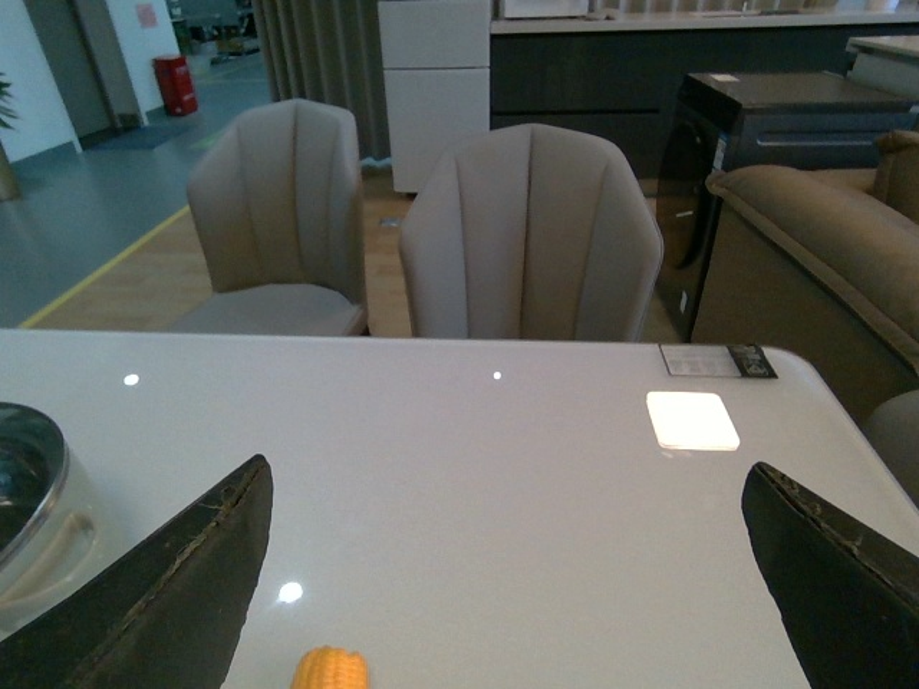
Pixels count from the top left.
Find the left/right offset of the corn relative to the tips of the gripper. (Unit: metres)
left by 0.096 m
Measure how far the corn sits above or below the gripper's centerline in the wrist view. (Unit: metres)
down by 0.298 m
